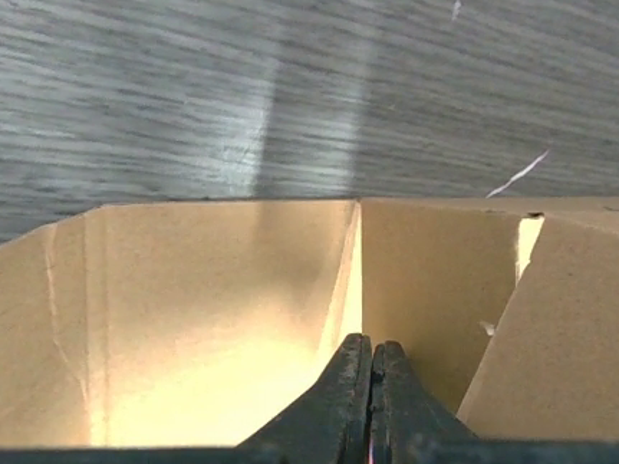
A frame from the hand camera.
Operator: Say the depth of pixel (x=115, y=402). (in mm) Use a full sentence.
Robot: The range from the camera to pixel (x=115, y=402) is 154 millimetres.
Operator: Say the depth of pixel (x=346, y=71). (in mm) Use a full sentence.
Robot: The range from the camera to pixel (x=346, y=71) is 150 millimetres.
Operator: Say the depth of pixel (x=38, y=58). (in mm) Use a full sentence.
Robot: The range from the camera to pixel (x=38, y=58) is 122 millimetres.
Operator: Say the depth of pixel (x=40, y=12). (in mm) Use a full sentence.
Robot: The range from the camera to pixel (x=40, y=12) is 120 millimetres.
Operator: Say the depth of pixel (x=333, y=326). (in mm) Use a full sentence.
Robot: The range from the camera to pixel (x=333, y=326) is 173 millimetres.
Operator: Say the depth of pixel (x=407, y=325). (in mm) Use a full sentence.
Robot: The range from the camera to pixel (x=407, y=325) is 146 millimetres.
